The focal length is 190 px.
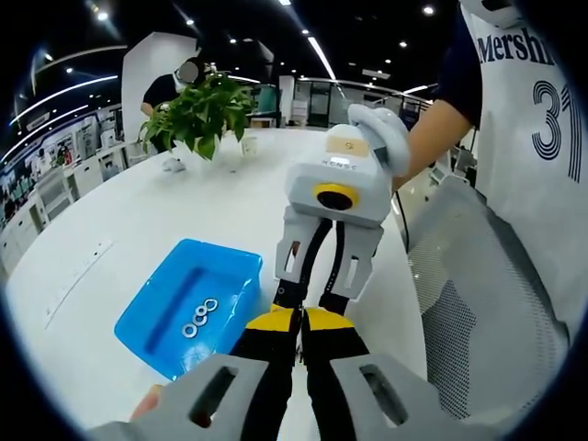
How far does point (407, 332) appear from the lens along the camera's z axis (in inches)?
7.36

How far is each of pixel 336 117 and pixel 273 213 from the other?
6.30m

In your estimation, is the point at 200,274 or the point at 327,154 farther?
the point at 200,274

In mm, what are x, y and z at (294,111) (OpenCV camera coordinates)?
(-97, -3685, 5754)

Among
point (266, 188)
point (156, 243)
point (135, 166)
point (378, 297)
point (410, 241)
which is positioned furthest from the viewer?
point (135, 166)

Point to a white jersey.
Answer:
[524, 165]

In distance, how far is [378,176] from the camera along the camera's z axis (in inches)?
4.03

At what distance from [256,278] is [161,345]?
0.15 meters

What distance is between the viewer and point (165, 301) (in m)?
0.19

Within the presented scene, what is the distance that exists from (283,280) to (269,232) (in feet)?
0.66

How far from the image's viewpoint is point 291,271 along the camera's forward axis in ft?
0.52

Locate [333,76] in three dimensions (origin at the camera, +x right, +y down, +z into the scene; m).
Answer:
(1.124, -4.564, 4.779)

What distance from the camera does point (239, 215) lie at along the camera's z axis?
0.39m

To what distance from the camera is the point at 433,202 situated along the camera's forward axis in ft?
1.01

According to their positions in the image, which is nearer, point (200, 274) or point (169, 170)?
point (200, 274)

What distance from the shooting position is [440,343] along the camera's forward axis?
6.77 inches

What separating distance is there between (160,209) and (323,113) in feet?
20.98

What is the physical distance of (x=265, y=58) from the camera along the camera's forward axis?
1319mm
